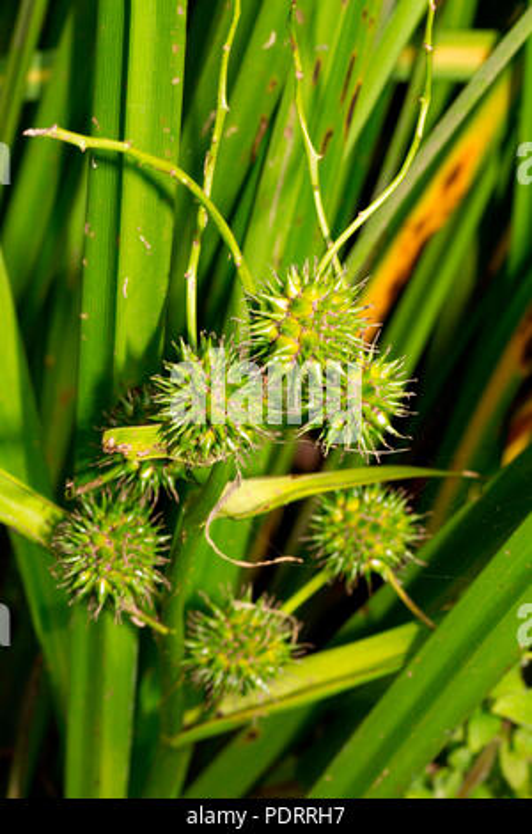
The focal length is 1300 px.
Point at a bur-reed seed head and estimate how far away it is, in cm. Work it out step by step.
Pixel: (110, 552)
Endpoints: (96, 492), (133, 618)
Span in pixels = √((133 − 96)² + (618 − 492)²) = 131 px
Real span ≈ 2.4 cm
Distance = focal length × real span / span in pixels = 1300 × 2.4 / 131 = 23.8 cm
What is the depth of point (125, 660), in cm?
28.6
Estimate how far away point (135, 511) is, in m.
0.243
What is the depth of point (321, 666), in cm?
28.5
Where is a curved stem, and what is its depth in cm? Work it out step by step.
Pixel: (162, 169)
Endpoints: (54, 125), (254, 281)
Span in pixels = √((254 − 54)² + (281 − 125)²) = 254 px
Real span ≈ 4.1 cm
Distance = focal length × real span / span in pixels = 1300 × 4.1 / 254 = 21.0 cm
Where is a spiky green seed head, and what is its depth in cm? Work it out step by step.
Pixel: (208, 405)
Endpoints: (203, 336), (211, 464)
Span in pixels = √((211 − 203)² + (464 − 336)²) = 128 px
Real span ≈ 2.0 cm
Distance = focal length × real span / span in pixels = 1300 × 2.0 / 128 = 20.3 cm
